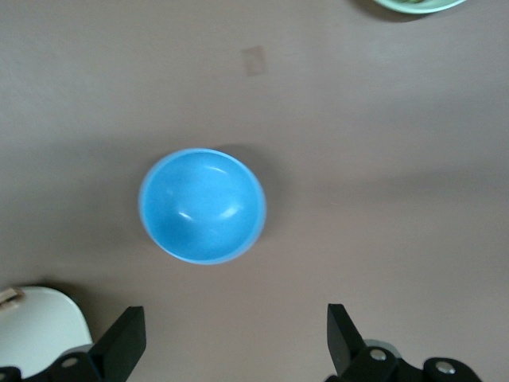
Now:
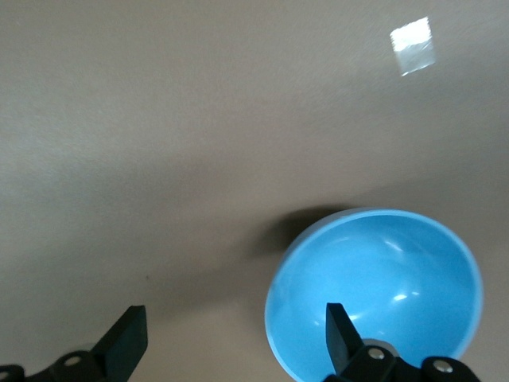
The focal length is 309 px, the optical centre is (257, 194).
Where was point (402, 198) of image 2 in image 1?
[245, 152]
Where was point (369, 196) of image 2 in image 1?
[225, 147]
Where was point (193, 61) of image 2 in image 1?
[121, 49]
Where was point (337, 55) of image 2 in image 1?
[209, 58]
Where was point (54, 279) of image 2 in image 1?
[21, 174]
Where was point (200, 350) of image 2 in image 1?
[113, 233]
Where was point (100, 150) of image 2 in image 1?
[59, 94]
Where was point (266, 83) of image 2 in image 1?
[164, 69]
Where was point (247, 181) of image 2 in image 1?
[150, 128]
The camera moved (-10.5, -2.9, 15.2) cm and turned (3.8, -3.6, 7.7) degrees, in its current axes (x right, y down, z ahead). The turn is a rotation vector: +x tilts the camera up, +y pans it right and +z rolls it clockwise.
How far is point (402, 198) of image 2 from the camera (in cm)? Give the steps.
In image 1: (245, 152)
Lens distortion: small
With the camera's turn undone = (245, 152) rotated by (-3.8, 3.6, -7.7) degrees = (260, 173)
Disparity in x = 260 - 402 = -142 px
Pixels from centre = 260 - 257 = 3 px
Depth = (focal length * move right - pixels from centre * move ahead) / disparity = (309 * (-10.5) - 3 * 15.2) / (-142) = (-3244.5 - 45.6) / (-142) = -3290.1 / (-142) = 23.2 cm
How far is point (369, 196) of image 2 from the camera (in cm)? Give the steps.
In image 1: (225, 147)
Lens distortion: small
With the camera's turn undone = (225, 147) rotated by (-3.8, 3.6, -7.7) degrees = (240, 171)
Disparity in x = 240 - 369 = -129 px
Pixels from centre = 240 - 257 = -17 px
Depth = (focal length * move right - pixels from centre * move ahead) / disparity = (309 * (-10.5) - (-17) * 15.2) / (-129) = (-3244.5 - (-258.4)) / (-129) = -2986.1 / (-129) = 23.1 cm
